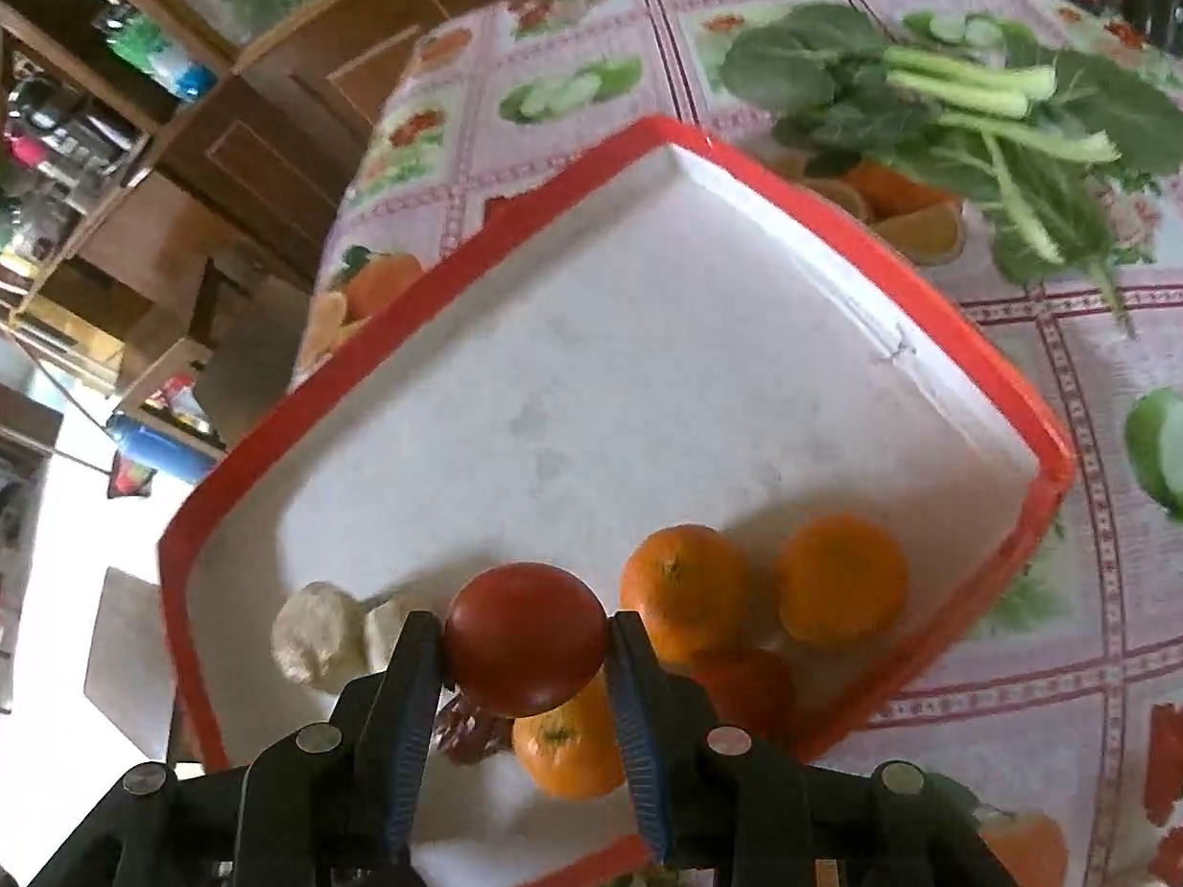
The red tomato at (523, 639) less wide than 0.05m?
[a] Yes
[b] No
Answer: a
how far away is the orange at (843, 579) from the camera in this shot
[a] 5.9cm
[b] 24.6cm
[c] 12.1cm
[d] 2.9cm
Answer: c
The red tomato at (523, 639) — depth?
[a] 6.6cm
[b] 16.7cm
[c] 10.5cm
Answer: c
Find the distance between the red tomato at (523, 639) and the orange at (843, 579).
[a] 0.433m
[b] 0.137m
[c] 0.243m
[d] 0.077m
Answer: d
